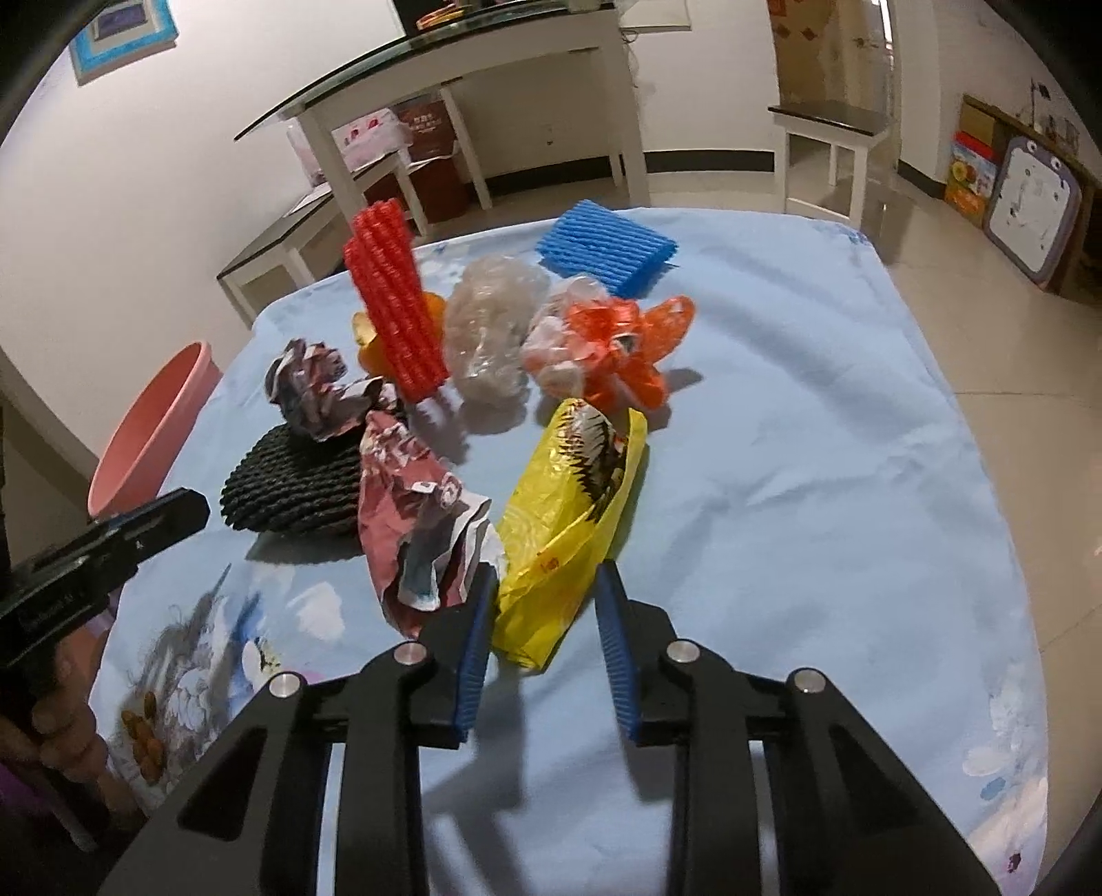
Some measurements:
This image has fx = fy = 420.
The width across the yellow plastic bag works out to 0.035 m.
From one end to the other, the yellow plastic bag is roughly 0.084 m.
